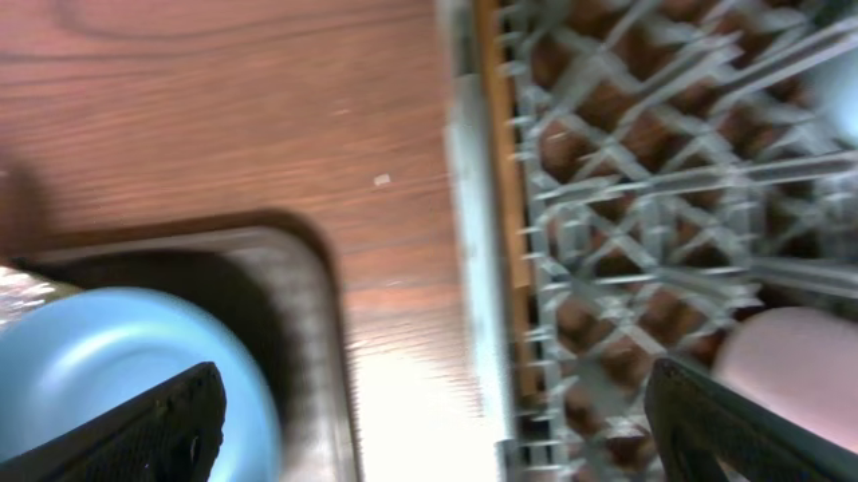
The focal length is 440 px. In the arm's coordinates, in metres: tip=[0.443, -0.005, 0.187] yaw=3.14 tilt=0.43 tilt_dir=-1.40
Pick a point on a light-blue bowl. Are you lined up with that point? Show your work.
Light-blue bowl: at (105, 342)
Going straight down, the gripper lands at: (449, 289)
Offset right in the image ≈ -0.239 m
Offset up in the image ≈ -0.039 m
Image right, in the arm's axes = (cos(yaw), sin(yaw)) = (cos(3.14), sin(3.14)) = (-1.000, 0.002)
Image up, in the arm's axes = (-sin(yaw), cos(yaw)) = (-0.002, -1.000)
Move = offset right · image right + offset up · image up = -0.239 · (-1.000, 0.002) + (-0.039) · (-0.002, -1.000) = (0.239, 0.039) m
Target = tip + move = (0.443, -0.005) + (0.239, 0.039) = (0.682, 0.034) m
Distance to move = √(0.239² + 0.039²) = 0.242 m
Lined up (within 0.02 m)? 0.242 ≥ 0.02, so no
